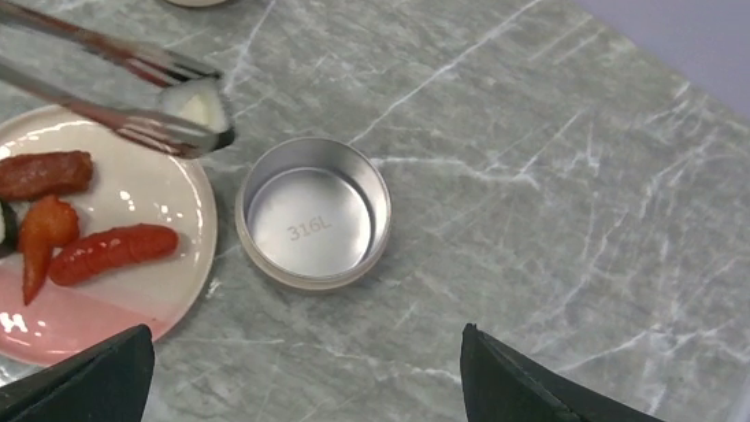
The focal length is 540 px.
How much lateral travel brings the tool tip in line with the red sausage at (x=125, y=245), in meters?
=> 0.139 meters left
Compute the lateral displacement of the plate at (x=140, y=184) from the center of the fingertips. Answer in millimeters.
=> 141 millimeters left
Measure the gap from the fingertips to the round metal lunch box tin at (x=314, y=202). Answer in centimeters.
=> ~30.5 centimeters
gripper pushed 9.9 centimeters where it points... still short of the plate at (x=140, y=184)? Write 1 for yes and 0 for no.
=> 1
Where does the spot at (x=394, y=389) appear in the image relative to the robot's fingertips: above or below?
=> below
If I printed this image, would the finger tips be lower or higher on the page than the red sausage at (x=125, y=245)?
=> lower
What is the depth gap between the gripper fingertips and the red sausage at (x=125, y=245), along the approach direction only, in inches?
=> ~7.2 inches
